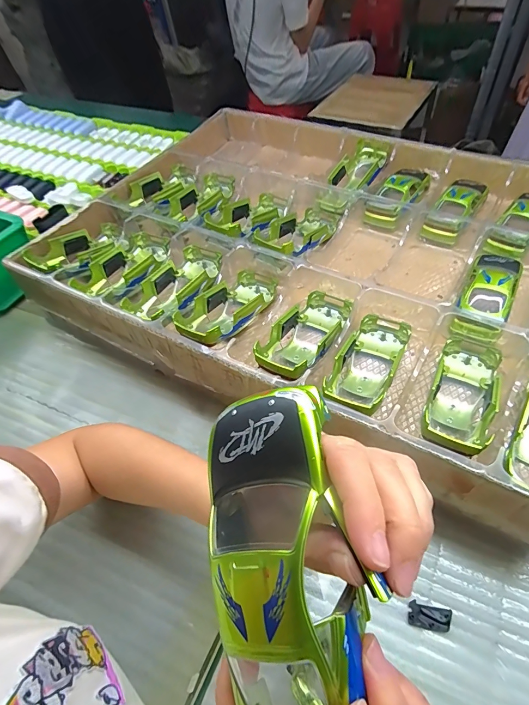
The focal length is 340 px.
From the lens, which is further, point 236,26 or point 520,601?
point 236,26

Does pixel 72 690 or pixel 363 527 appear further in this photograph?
pixel 72 690

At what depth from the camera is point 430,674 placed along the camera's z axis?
0.204 meters

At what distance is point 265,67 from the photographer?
173.9 centimetres

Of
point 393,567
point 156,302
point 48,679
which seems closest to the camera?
point 393,567

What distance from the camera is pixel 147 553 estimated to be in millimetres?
302

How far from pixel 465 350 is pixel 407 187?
0.267 meters

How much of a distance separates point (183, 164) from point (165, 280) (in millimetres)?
261

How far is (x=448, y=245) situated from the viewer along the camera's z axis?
1.458 feet

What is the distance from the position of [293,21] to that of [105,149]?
1275mm

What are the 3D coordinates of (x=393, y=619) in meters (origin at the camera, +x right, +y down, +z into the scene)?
(0.106, 0.220, 0.232)

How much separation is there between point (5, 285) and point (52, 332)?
0.099 m

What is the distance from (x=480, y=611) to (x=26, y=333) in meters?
0.630

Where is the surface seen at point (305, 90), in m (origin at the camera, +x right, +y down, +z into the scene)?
(0.220, -1.175, 1.821)

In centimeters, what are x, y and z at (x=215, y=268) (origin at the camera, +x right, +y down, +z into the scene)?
(-5.5, -9.3, 45.2)

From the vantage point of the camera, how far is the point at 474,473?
0.702 feet

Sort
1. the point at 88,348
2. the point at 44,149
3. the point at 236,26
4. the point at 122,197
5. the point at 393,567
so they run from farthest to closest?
the point at 236,26, the point at 44,149, the point at 122,197, the point at 88,348, the point at 393,567

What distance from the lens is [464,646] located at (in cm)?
21.2

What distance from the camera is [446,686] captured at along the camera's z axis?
19.8 cm

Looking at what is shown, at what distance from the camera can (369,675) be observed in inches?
3.44

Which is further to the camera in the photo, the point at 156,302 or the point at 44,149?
the point at 44,149

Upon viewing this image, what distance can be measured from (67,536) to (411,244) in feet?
1.682

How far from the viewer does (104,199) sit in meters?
0.534
